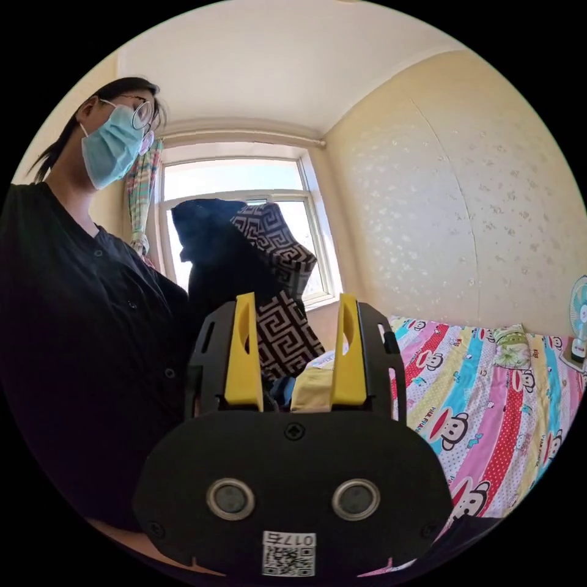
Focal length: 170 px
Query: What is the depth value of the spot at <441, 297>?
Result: 112.8 cm
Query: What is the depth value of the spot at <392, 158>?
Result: 111.5 cm
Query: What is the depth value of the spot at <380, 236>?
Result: 156.3 cm
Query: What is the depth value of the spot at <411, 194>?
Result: 111.4 cm
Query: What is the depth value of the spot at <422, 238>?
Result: 116.8 cm
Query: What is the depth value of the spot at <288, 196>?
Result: 192.8 cm
